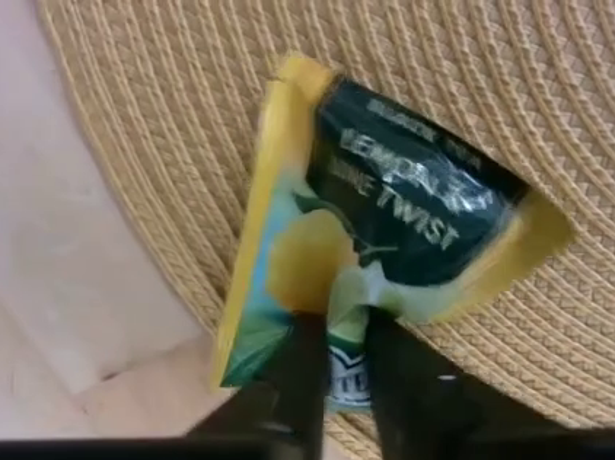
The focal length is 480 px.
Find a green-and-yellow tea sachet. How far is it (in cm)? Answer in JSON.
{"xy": [397, 226], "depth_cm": 8.1}
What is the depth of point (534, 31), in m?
0.08
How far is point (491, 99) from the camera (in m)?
0.08
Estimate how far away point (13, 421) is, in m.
0.11
